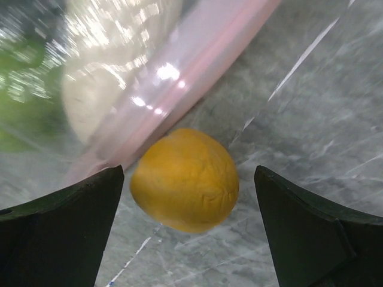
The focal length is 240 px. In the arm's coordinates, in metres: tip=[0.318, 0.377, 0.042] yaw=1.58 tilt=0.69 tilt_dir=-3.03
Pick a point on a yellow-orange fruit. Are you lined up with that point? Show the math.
Yellow-orange fruit: at (185, 179)
Spot straight below the gripper: (187, 171)
Error right in the picture: about 0.003 m
Error up in the picture: about 0.006 m (as if seen from straight overhead; perspective puts the point's pixel below the landing spot)
Picture right, in the arm's axes = (cos(yaw), sin(yaw)) = (cos(1.58), sin(1.58)) = (-0.009, 1.000)
Picture up, in the arm's axes = (-sin(yaw), cos(yaw)) = (-1.000, -0.009)
Move = error right * picture right + error up * picture up = 0.003 * (-0.009, 1.000) + 0.006 * (-1.000, -0.009) = (-0.006, 0.003) m
New position = tip + move = (0.318, 0.377) + (-0.006, 0.003) = (0.312, 0.380) m
Length of the move = sqrt((-0.006)^2 + 0.003^2) = 0.007 m
Lined up (within 0.02 m)? 0.007 < 0.02, so yes
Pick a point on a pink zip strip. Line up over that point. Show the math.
Pink zip strip: at (203, 72)
Spot straight below the gripper: (187, 171)
Error right in the picture: about 0.008 m
Error up in the picture: about 0.063 m
Picture right, in the arm's axes = (cos(yaw), sin(yaw)) = (cos(1.58), sin(1.58)) = (-0.009, 1.000)
Picture up, in the arm's axes = (-sin(yaw), cos(yaw)) = (-1.000, -0.009)
Move = error right * picture right + error up * picture up = 0.008 * (-0.009, 1.000) + 0.063 * (-1.000, -0.009) = (-0.063, 0.007) m
New position = tip + move = (0.318, 0.377) + (-0.063, 0.007) = (0.255, 0.384) m
Length of the move = sqrt((-0.063)^2 + 0.007^2) = 0.063 m
Lined up already (within 0.02 m)? 0.063 >= 0.02, so no
